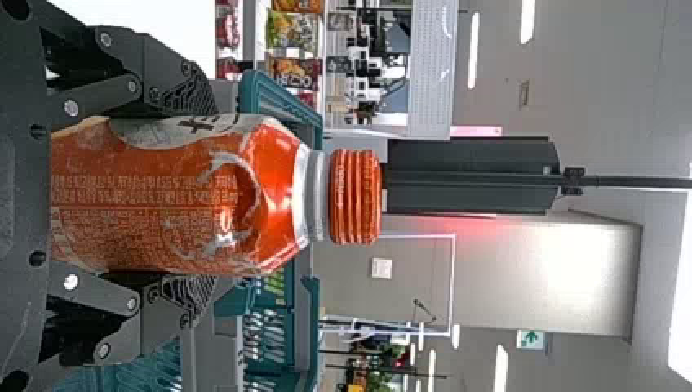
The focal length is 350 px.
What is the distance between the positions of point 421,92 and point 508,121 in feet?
10.46

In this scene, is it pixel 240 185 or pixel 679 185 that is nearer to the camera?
pixel 240 185

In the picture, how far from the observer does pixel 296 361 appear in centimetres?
58.9

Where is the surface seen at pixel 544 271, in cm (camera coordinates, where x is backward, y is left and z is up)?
(-218.3, -123.1, -48.1)

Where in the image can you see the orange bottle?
(164, 196)

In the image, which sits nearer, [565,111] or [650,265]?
[650,265]

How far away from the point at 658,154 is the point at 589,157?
0.63 metres

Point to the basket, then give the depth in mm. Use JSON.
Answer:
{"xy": [306, 325], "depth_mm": 581}

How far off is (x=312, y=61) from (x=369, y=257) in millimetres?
1275

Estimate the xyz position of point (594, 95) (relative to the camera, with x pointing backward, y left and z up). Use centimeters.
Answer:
(-271.2, -192.7, 76.8)

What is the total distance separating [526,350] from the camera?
3.46 m

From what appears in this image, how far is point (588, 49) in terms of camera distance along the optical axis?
2853mm

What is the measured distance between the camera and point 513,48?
4.32 metres

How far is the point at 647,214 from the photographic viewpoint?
208.6 centimetres

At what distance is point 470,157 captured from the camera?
1485 millimetres

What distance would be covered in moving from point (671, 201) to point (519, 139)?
3.663 feet

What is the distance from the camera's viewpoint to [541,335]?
126.46 inches

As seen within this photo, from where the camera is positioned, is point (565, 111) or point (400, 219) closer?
point (400, 219)

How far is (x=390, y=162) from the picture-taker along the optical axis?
58.70 inches
